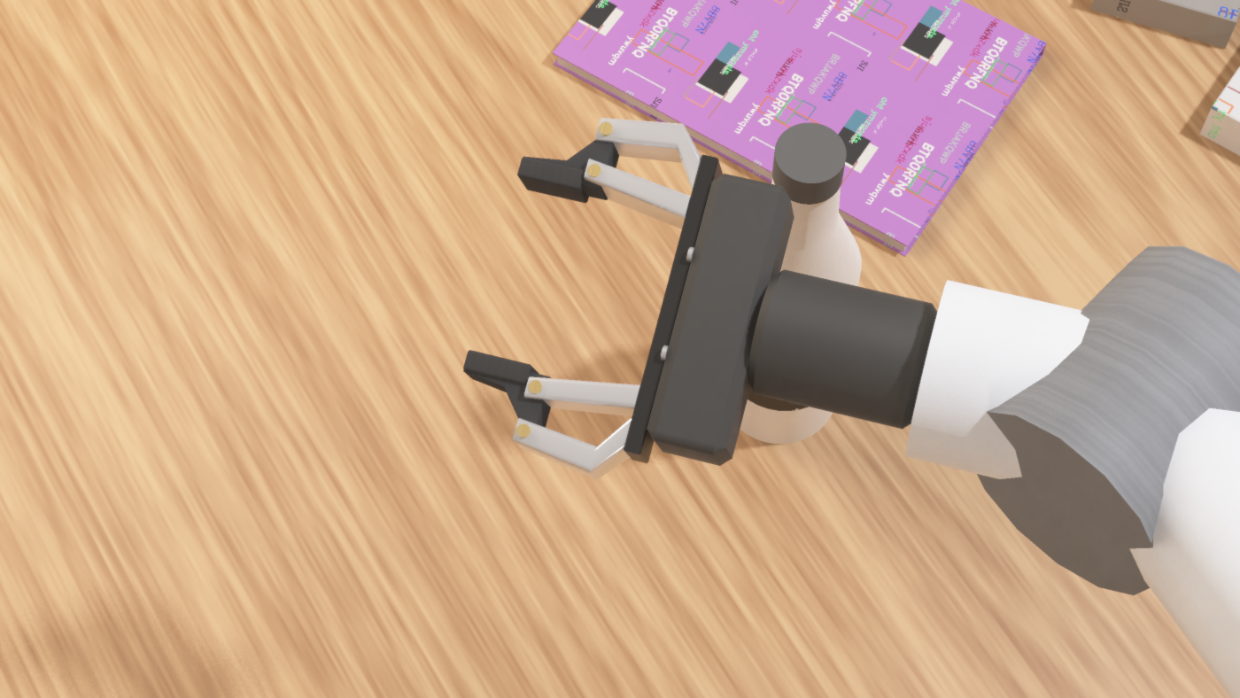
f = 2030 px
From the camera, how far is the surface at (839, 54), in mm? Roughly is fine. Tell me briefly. Looks like 1134 mm.
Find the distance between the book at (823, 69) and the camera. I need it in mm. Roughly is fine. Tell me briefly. Around 1130 mm.
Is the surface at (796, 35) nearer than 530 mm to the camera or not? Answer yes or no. no
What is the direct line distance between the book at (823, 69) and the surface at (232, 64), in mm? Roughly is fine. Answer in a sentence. The distance is about 334 mm.
